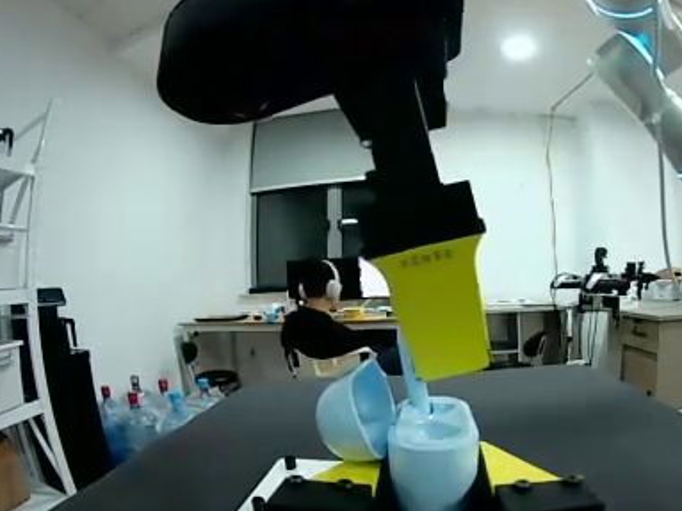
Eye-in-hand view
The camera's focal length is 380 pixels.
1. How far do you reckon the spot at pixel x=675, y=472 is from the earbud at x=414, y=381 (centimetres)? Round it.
31
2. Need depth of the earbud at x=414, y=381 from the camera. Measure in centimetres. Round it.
10
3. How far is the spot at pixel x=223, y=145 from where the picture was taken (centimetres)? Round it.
335
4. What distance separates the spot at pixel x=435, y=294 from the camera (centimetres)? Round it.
8
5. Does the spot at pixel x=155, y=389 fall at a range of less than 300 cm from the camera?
Yes
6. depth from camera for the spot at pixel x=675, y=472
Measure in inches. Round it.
7
